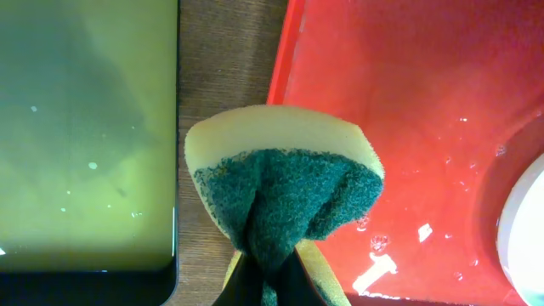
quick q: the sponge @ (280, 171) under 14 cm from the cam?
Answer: Yes.
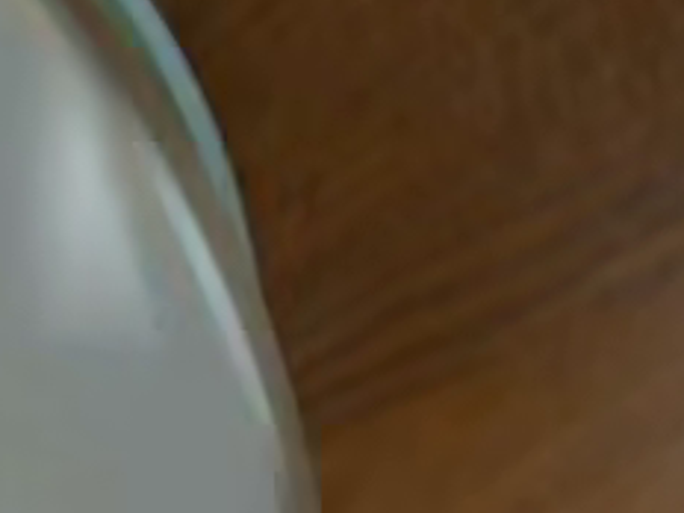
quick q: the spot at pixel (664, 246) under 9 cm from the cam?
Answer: No.
